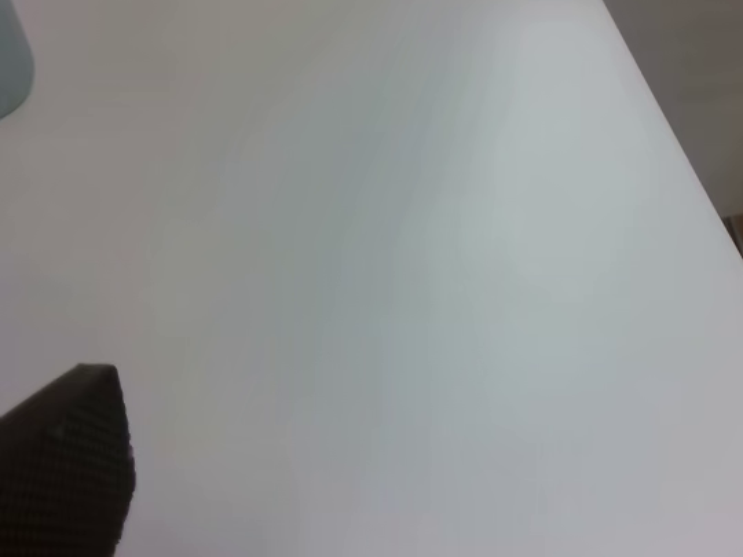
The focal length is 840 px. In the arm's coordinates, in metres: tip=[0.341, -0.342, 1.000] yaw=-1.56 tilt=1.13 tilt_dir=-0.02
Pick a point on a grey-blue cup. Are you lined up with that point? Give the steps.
Grey-blue cup: at (17, 61)
Going straight down, the gripper lands: below the image
Error right in the image ≈ -0.209 m
Error up in the image ≈ 0.316 m
Image right, in the arm's axes = (cos(yaw), sin(yaw)) = (cos(-1.56), sin(-1.56)) = (0.011, -1.000)
Image up, in the arm's axes = (-sin(yaw), cos(yaw)) = (1.000, 0.011)
Move = error right × image right + error up × image up = -0.209 × (0.011, -1.000) + 0.316 × (1.000, 0.011) = (0.314, 0.212) m
Goal = tip + move = (0.341, -0.342) + (0.314, 0.212) = (0.655, -0.130) m
Distance to move = √(0.314² + 0.212²) = 0.379 m
Lined up (within 0.02 m)? 0.379 ≥ 0.02, so no
